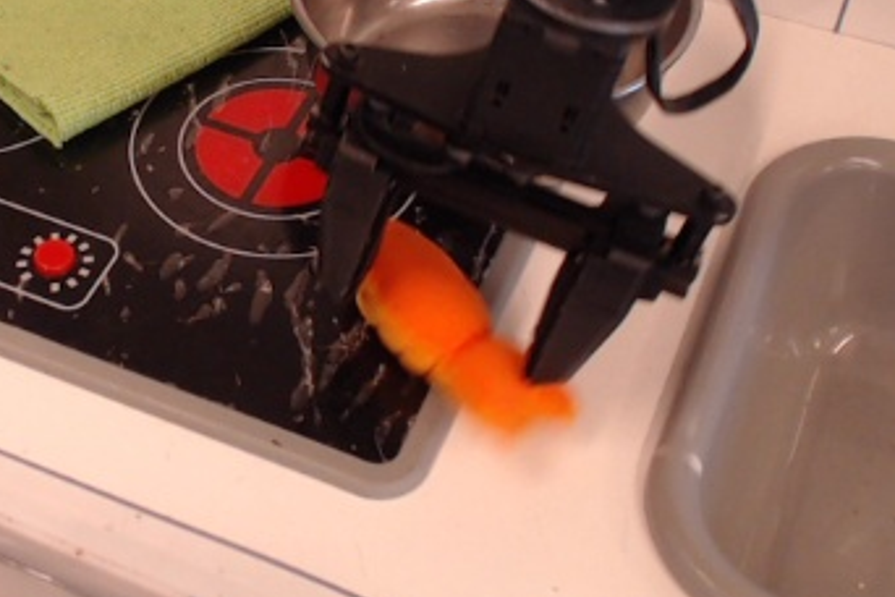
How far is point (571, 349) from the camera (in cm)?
39.4
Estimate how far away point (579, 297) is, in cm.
38.3
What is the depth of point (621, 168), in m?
0.373
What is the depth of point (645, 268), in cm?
37.2
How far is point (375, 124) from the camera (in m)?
0.386
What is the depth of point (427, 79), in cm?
38.3
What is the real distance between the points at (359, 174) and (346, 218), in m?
0.015
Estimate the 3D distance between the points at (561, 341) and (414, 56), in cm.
7.9
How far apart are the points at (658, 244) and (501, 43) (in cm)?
6.5
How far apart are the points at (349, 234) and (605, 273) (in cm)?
6.3
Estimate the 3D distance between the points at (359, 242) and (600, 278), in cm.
6.0
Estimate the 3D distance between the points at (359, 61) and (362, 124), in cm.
1.6
